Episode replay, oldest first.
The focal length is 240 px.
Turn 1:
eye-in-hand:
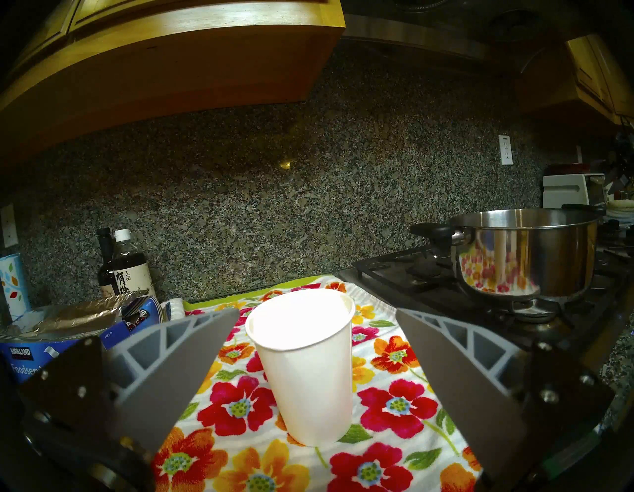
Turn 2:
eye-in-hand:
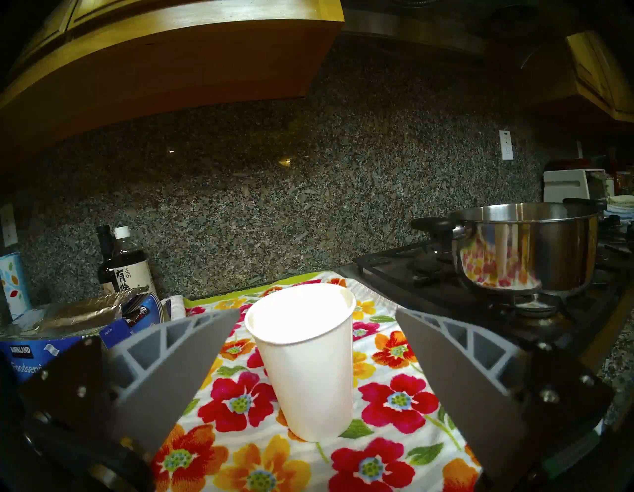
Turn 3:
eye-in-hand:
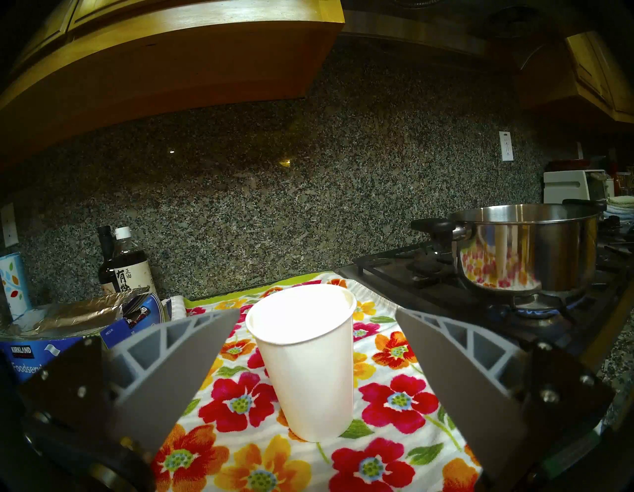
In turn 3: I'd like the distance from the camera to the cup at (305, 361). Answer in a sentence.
The cup at (305, 361) appears at a camera distance of 147 mm.
